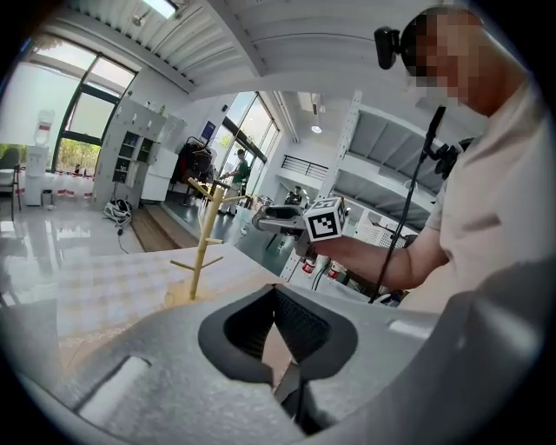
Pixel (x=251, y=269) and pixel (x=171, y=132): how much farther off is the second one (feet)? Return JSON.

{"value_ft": 3.9}

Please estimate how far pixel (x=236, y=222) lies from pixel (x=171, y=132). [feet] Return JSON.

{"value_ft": 7.9}

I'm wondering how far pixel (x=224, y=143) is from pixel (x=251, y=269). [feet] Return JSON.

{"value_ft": 14.7}

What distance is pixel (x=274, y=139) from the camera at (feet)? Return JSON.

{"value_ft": 18.8}

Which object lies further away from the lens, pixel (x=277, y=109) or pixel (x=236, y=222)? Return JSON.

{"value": "pixel (x=277, y=109)"}

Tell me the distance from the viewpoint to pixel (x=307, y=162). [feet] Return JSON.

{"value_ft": 19.1}

